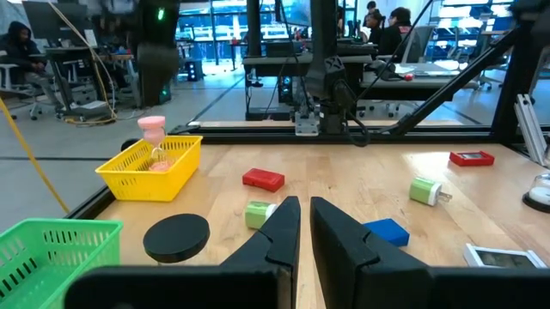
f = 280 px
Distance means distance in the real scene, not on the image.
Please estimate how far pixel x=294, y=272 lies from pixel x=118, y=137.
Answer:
3396 millimetres
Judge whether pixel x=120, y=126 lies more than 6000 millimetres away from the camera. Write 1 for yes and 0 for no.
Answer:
0
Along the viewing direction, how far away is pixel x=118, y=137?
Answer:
2984 millimetres
